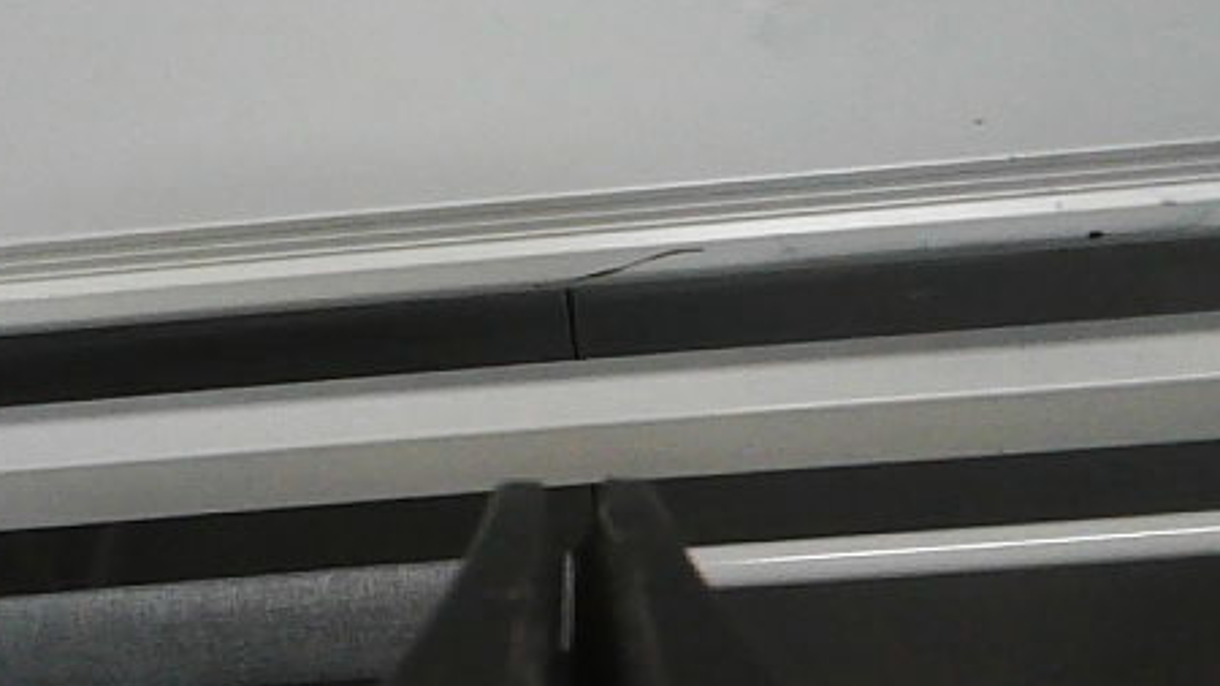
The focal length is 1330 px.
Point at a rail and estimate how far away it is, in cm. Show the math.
Pixel: (570, 245)
Edge pixels: (565, 193), (572, 277)
Size in the image = √((572 - 565)² + (277 - 193)²) = 84 px
Real size ≈ 1.6 cm
Distance from the camera = focal length × real size / size in the image = 1330 × 1.6 / 84 = 25.3 cm
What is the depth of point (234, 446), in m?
0.266
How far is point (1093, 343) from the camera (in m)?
0.256
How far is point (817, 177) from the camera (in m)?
0.235
